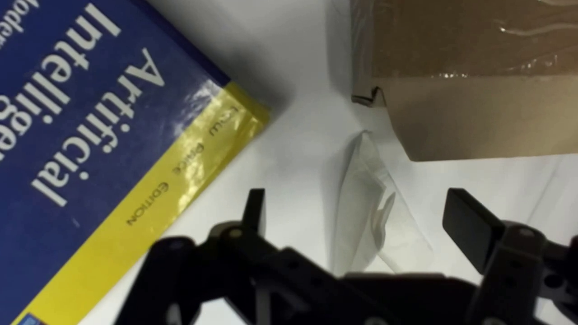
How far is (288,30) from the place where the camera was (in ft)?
0.597

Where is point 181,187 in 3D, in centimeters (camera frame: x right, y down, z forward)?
(-4.9, 1.1, 14.9)

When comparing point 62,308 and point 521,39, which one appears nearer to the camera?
point 521,39

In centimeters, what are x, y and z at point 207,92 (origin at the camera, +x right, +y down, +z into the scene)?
(-3.6, -3.0, 14.0)

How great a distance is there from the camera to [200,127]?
0.143m

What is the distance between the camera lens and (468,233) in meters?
0.138

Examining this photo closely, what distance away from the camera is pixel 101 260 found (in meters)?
0.155

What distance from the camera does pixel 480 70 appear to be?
0.140 meters

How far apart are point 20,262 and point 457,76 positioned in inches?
8.34

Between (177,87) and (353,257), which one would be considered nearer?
(177,87)

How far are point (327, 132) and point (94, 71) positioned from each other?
12.1 cm

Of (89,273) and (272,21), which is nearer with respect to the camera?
(89,273)

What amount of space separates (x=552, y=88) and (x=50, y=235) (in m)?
0.231

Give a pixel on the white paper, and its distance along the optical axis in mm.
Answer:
(376, 218), 168 mm

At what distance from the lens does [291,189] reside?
0.205 meters

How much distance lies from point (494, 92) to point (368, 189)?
0.079 m

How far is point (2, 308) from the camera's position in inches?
6.14

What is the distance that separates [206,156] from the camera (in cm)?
14.6

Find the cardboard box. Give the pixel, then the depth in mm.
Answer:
(474,86), 143 mm
